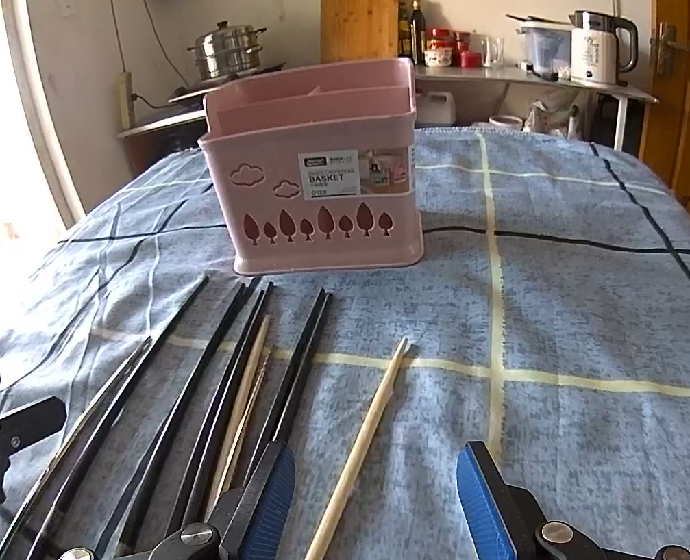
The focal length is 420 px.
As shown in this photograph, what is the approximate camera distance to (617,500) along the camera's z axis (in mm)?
133

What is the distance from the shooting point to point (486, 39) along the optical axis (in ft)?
4.450

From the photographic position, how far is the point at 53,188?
126.2cm

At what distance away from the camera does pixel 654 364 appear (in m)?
0.188

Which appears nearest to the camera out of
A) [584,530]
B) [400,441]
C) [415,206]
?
[584,530]

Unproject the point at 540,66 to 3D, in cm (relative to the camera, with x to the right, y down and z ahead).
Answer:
(63.9, -75.7, 119.7)

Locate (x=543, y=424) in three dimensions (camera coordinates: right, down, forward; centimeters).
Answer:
(9.3, 6.6, 17.3)

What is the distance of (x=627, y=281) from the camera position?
0.251 metres

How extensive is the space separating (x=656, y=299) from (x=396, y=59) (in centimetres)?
26.1

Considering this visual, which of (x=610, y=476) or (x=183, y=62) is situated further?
(x=183, y=62)

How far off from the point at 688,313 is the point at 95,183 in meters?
1.694

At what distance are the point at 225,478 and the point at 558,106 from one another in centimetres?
154.8

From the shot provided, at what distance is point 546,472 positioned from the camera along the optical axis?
15.3 centimetres

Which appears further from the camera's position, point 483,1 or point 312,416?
point 483,1

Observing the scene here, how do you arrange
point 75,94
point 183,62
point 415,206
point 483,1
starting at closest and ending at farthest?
point 415,206 < point 75,94 < point 483,1 < point 183,62

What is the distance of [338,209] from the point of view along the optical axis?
291 mm

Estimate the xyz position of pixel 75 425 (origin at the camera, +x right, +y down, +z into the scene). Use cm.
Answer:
(-17.0, 8.2, 21.2)

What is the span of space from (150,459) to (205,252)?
0.699ft

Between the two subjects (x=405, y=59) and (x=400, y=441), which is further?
(x=405, y=59)

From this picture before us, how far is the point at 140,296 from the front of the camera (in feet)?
1.037

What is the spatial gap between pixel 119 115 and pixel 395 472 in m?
1.706

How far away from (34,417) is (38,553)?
0.075 metres

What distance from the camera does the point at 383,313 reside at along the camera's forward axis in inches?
10.16
